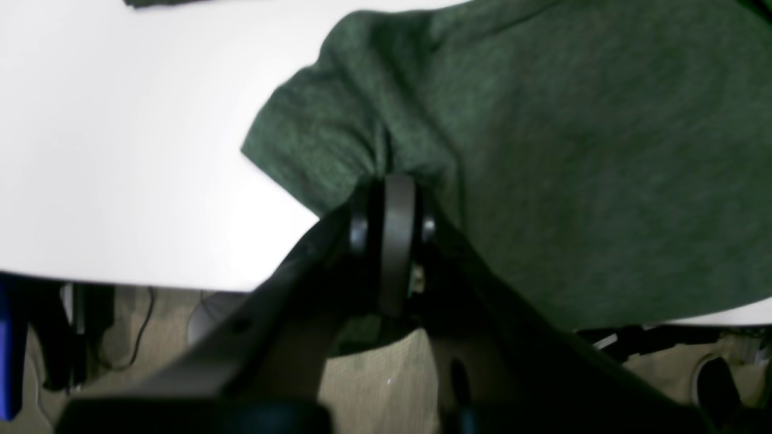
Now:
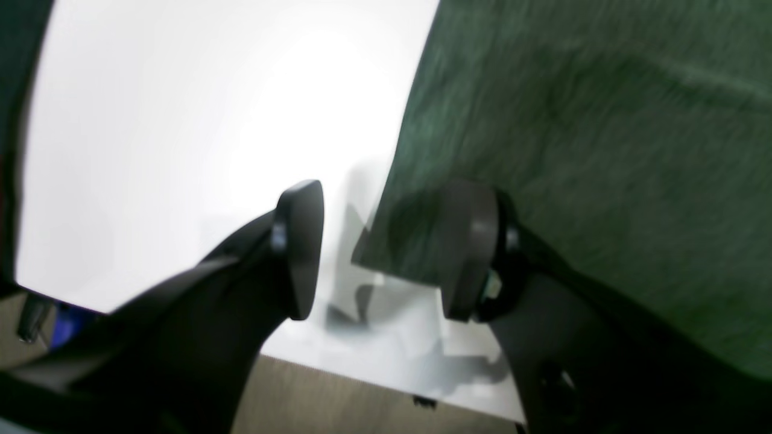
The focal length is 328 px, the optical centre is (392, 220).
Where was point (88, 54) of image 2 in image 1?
out of view
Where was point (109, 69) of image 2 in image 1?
out of view
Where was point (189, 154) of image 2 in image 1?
[39, 66]
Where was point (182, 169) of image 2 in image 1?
[34, 84]
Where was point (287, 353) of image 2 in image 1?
[178, 272]
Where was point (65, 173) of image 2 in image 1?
out of view
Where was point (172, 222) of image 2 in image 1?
[30, 147]
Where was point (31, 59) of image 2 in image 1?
out of view
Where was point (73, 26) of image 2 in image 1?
out of view
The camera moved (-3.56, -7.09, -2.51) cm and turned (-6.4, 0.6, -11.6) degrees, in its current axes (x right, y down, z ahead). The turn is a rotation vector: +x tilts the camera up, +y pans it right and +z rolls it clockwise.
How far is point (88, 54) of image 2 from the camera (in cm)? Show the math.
In image 1: out of view, so can't triangulate
Estimated depth ~ 13.6 cm
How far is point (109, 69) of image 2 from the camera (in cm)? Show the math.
In image 1: out of view, so can't triangulate
Estimated depth ~ 13.6 cm
